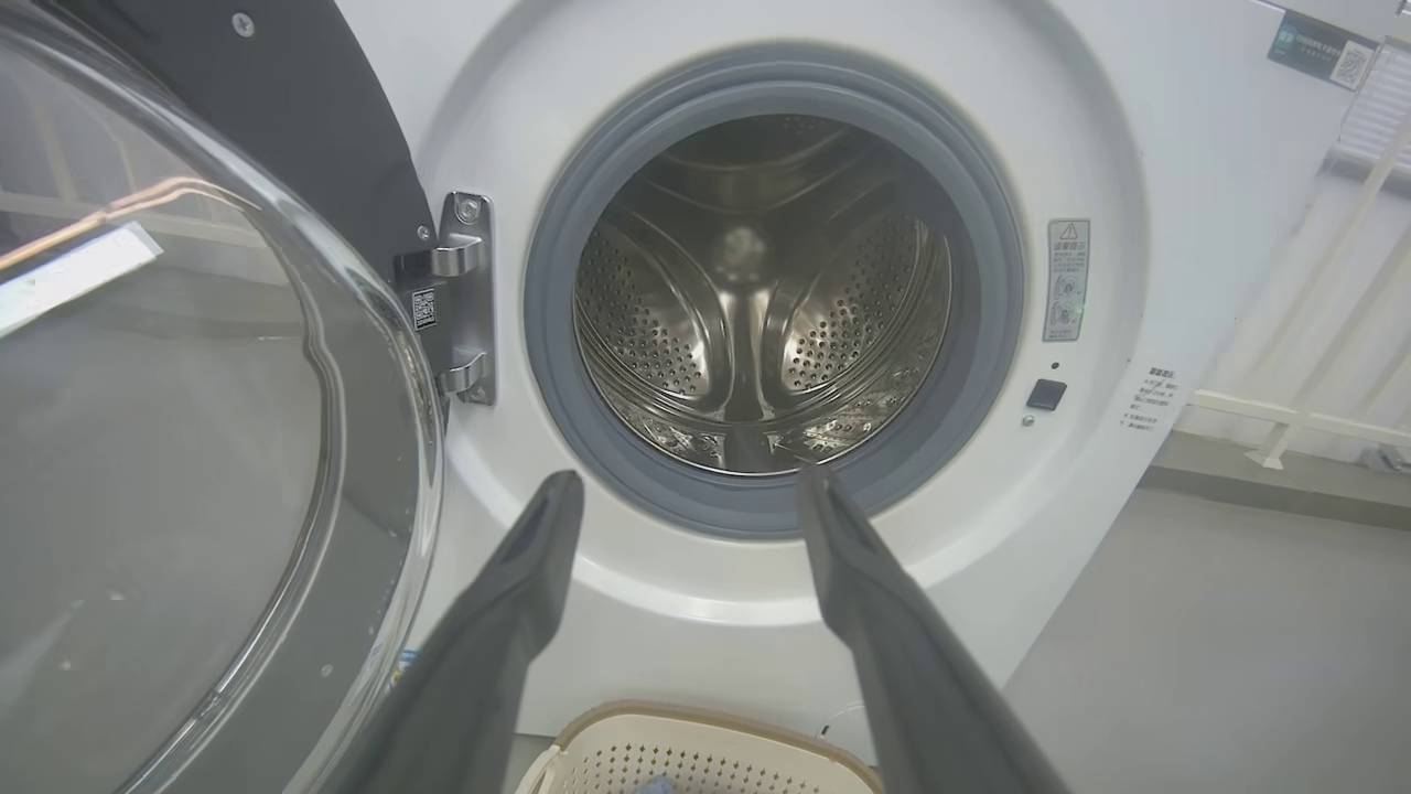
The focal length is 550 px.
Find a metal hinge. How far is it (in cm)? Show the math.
Location: (443, 277)
Endpoints: (441, 218), (446, 394)
Apparent size = sqrt((446 - 441)**2 + (394 - 218)**2) = 176 px
Physical size ~ 10.5 cm
Depth = focal length * physical size / apparent size = 550 * 10.5 / 176 = 32.8 cm
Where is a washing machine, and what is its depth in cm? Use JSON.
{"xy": [1016, 163], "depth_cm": 30.7}
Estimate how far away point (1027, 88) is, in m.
0.287
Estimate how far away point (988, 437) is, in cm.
39.5
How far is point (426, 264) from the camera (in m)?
0.287
